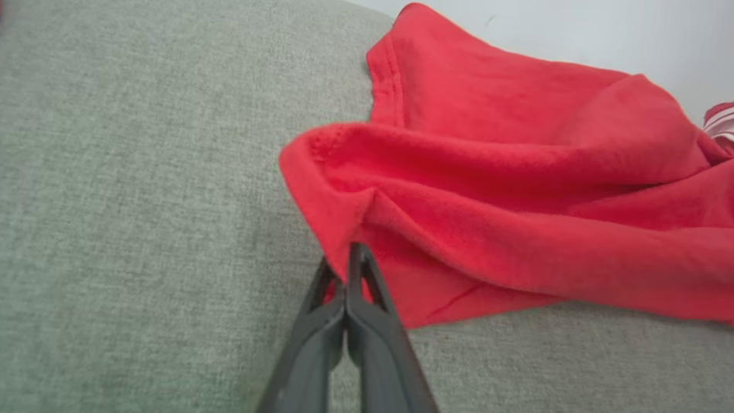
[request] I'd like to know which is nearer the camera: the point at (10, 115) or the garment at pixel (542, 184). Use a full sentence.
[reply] Of the point at (10, 115) and the garment at pixel (542, 184), the shallower in depth is the point at (10, 115).
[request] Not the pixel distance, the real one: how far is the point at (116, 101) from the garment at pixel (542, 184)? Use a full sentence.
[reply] The point at (116, 101) and the garment at pixel (542, 184) are 17.3 cm apart.
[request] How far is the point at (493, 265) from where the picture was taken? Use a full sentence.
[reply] The range from the camera to the point at (493, 265) is 13.3 cm.
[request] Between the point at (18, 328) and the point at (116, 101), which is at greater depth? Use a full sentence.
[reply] In terms of distance to the camera, between the point at (18, 328) and the point at (116, 101) the larger belongs to the point at (116, 101).
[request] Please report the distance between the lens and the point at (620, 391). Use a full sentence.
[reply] Relative to the camera, the point at (620, 391) sits at a depth of 14.2 cm.
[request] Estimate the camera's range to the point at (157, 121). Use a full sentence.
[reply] The distance from the camera to the point at (157, 121) is 13.9 cm.
